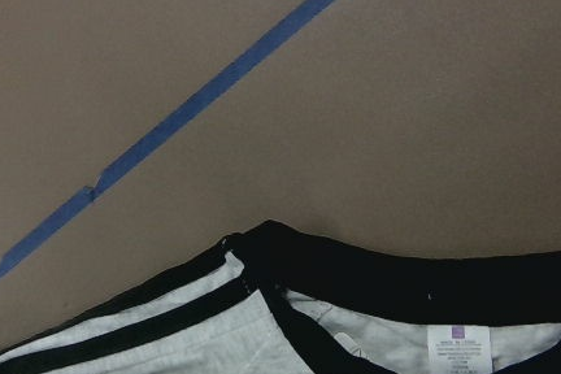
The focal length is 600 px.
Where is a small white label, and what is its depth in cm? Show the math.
Location: (460, 348)
Edge pixels: (429, 350), (490, 350)
Size in pixels = 490 - 429 = 61 px
Real size ≈ 2.5 cm
Depth = focal length * real size / size in pixels = 600 * 2.5 / 61 = 24.6 cm
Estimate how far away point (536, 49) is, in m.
0.260
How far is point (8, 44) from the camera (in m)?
0.350
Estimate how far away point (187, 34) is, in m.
0.313
